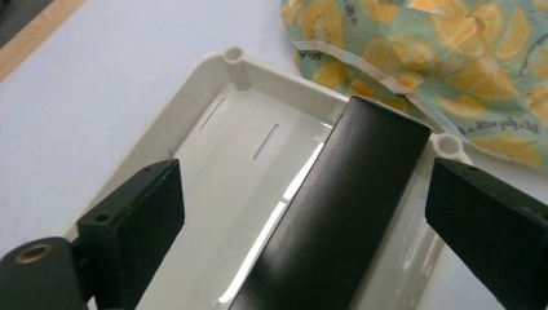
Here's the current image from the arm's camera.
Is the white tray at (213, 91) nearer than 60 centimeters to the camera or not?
yes
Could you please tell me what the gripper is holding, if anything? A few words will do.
Nothing
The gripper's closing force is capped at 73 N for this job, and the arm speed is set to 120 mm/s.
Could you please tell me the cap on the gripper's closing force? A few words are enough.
73 N
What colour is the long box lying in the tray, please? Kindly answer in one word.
Black
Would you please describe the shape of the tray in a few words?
Rectangular with rounded corners
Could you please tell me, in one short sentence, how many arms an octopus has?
An octopus has eight arms.
